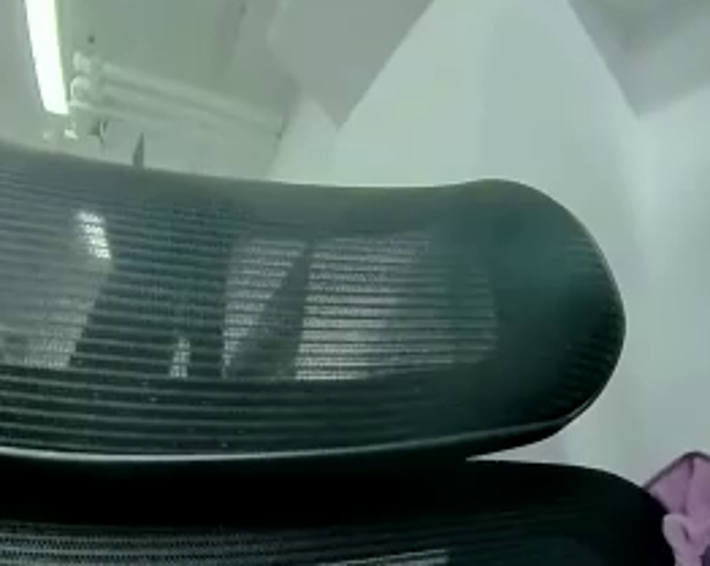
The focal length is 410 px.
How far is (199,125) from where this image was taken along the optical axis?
285.0 centimetres

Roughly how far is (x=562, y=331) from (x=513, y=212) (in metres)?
0.062

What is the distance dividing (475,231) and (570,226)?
0.045 metres

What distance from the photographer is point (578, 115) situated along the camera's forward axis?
337mm

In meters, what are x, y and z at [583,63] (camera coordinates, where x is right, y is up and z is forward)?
(0.199, 0.232, 0.367)

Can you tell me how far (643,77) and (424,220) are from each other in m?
0.406

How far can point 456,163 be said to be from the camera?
32.8 centimetres

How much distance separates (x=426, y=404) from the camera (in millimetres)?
151

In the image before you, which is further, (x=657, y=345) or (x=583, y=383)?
(x=657, y=345)

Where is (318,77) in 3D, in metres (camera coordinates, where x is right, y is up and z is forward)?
(-0.075, 0.344, 0.735)

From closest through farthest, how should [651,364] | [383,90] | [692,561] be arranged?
[692,561]
[651,364]
[383,90]

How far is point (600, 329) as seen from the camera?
161 mm

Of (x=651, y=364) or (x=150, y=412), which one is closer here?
(x=150, y=412)

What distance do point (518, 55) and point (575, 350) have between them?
0.925 feet

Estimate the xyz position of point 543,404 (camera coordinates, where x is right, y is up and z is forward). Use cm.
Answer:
(7.6, -4.8, 15.2)

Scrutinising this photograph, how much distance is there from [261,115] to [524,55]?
2654mm

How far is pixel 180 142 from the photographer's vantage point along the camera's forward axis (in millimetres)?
3441

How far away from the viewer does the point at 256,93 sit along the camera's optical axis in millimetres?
2894

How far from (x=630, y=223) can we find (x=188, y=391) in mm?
361

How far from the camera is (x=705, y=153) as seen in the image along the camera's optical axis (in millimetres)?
297

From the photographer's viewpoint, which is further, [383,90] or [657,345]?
[383,90]

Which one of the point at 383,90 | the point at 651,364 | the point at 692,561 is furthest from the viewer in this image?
the point at 383,90

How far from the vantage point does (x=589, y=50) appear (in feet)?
1.247
